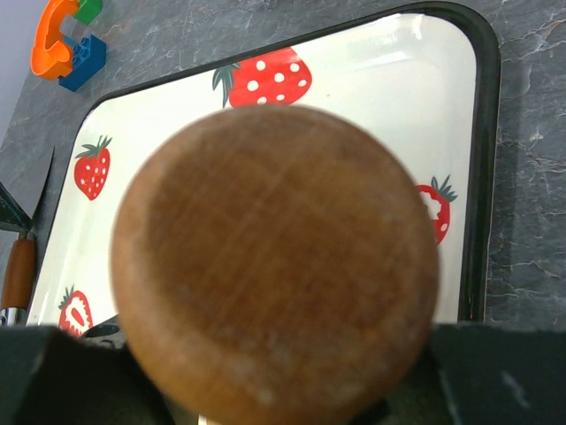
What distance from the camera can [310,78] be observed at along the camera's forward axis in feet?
0.746

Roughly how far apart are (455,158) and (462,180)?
0.033 ft

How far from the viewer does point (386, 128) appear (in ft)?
0.624

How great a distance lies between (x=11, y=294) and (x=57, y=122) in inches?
8.57

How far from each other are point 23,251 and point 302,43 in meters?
0.339

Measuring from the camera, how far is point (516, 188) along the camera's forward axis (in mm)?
166

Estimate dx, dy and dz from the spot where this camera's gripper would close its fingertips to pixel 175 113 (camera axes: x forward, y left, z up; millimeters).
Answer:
(149, 72, 96)

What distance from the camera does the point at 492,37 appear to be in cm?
17.6

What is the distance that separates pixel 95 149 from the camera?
34.8cm

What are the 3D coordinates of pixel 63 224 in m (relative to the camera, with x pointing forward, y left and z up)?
(0.340, 0.206, -0.011)

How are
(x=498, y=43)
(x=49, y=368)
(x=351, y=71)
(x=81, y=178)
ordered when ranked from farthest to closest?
(x=81, y=178)
(x=351, y=71)
(x=498, y=43)
(x=49, y=368)

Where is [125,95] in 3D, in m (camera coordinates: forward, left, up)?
(0.346, 0.148, 0.110)

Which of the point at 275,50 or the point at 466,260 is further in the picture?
the point at 275,50

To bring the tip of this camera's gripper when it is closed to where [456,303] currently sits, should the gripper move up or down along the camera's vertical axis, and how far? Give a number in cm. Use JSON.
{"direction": "down", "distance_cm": 1.8}

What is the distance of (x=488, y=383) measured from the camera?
0.033 m

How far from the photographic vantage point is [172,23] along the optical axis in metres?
0.351

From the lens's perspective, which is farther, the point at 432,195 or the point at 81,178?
the point at 81,178

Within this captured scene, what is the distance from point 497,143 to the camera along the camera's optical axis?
174 mm

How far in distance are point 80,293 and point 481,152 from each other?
0.304m

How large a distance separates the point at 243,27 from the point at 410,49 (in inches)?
5.84

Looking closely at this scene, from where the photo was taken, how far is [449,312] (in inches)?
6.20

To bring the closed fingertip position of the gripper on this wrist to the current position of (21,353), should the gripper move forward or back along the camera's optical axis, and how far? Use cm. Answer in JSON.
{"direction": "back", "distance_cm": 11.8}

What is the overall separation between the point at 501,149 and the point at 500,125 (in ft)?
0.037

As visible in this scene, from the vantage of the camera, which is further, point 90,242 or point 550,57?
point 90,242

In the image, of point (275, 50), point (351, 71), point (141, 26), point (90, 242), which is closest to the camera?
point (351, 71)

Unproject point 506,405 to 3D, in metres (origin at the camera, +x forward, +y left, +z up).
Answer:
(0.032, -0.018, -0.015)

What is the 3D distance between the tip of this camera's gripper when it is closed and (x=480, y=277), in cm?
9.2
